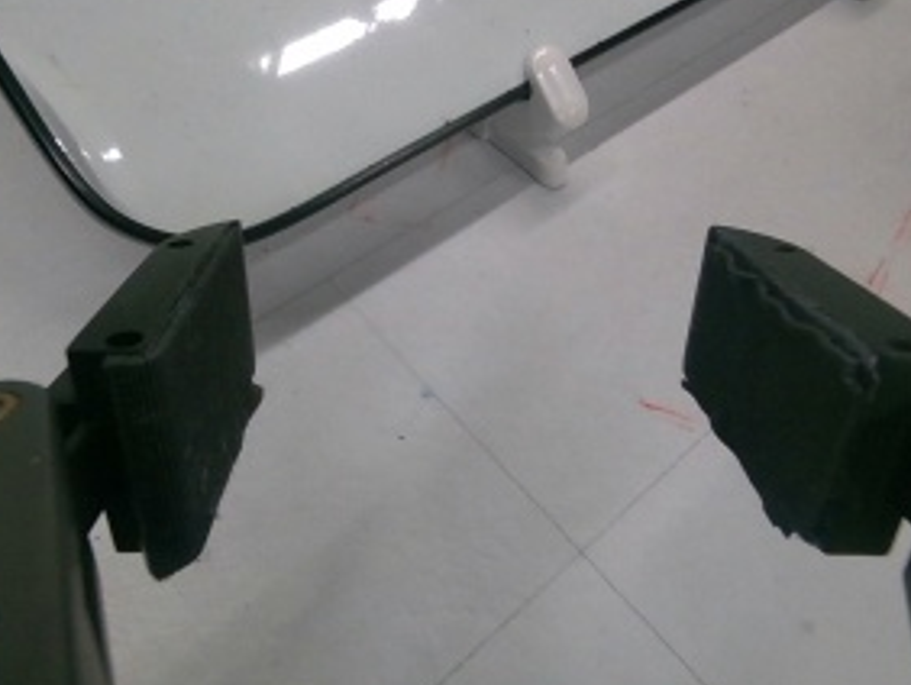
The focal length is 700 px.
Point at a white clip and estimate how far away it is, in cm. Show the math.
Location: (528, 130)
Edges: (517, 161), (577, 74)
Apparent size = √((577 - 517)² + (161 - 74)²) = 106 px
Physical size ≈ 3.1 cm
Depth = focal length × physical size / apparent size = 700 × 3.1 / 106 = 20.5 cm
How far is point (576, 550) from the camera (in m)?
0.149
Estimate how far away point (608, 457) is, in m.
0.162
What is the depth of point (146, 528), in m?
0.081
